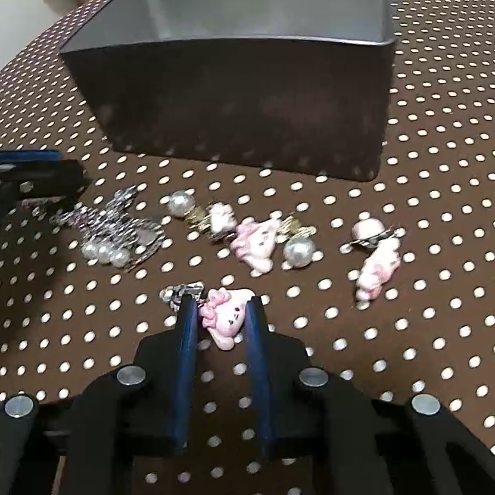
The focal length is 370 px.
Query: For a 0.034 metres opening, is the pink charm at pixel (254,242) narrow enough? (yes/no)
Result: yes
